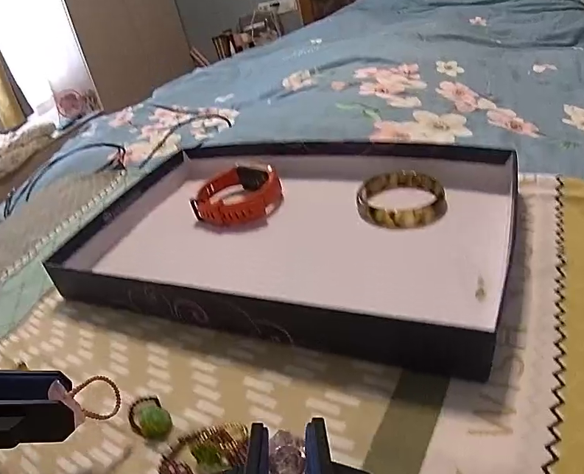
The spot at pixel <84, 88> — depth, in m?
around 2.379 metres
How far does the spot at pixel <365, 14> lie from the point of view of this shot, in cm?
around 172.3 centimetres
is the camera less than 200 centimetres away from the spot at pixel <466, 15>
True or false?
true
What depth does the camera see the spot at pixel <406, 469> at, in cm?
around 15.1 centimetres
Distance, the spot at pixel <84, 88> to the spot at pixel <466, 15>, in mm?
around 2045 millimetres
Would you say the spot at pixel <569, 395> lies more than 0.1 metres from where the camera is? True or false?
true
